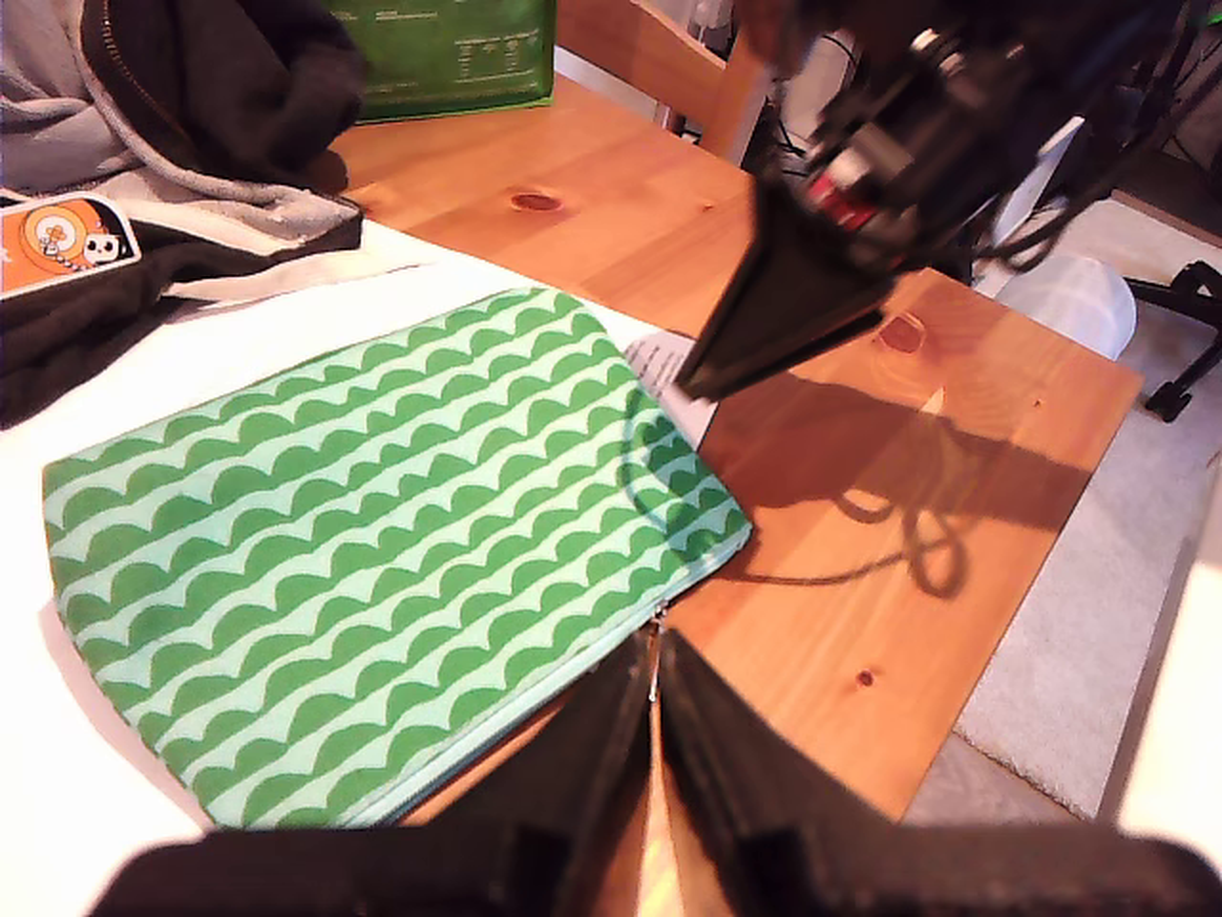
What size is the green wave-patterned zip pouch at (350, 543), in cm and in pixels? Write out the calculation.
Physical span ≈ 21.8 cm
Edge pixels: (122, 716), (614, 344)
Apparent span = √((614 − 122)² + (716 − 344)²) = 617 px
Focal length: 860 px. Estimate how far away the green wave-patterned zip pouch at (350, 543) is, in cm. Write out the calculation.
Distance = focal length × physical span / apparent span = 860 × 21.8 / 617 = 30.4 cm
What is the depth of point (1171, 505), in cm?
166.4
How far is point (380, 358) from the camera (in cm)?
32.2
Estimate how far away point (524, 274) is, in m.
0.47
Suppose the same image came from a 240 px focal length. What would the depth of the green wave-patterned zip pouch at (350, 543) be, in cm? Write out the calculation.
Distance = focal length × physical span / apparent span = 240 × 21.8 / 617 = 8.5 cm
